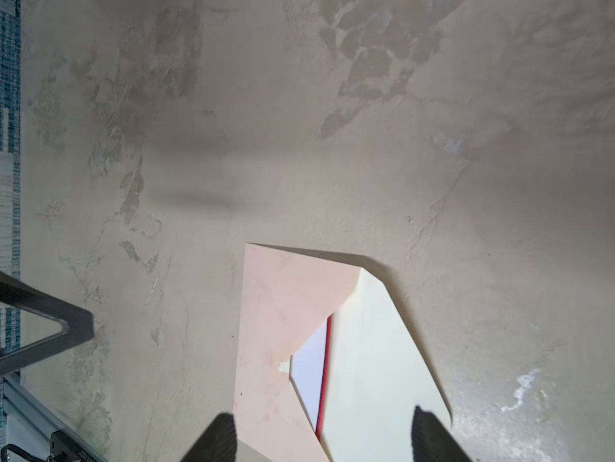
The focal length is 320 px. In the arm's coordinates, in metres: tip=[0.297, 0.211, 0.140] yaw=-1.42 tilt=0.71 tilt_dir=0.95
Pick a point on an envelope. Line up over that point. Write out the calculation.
Envelope: at (305, 293)
Where the gripper would land: (425, 338)
Offset right in the picture ~ -0.085 m
Offset up in the picture ~ 0.021 m
Picture right, in the arm's axes = (cos(yaw), sin(yaw)) = (cos(-1.42), sin(-1.42)) = (0.150, -0.989)
Picture up, in the arm's axes = (-sin(yaw), cos(yaw)) = (0.989, 0.150)
Move = offset right * picture right + offset up * picture up = -0.085 * (0.150, -0.989) + 0.021 * (0.989, 0.150) = (0.008, 0.087) m
Goal = tip + move = (0.297, 0.211) + (0.008, 0.087) = (0.305, 0.298) m
Length of the move = sqrt(0.008**2 + 0.087**2) = 0.087 m
Lined up before moving (within 0.02 m)? 0.087 >= 0.02, so no
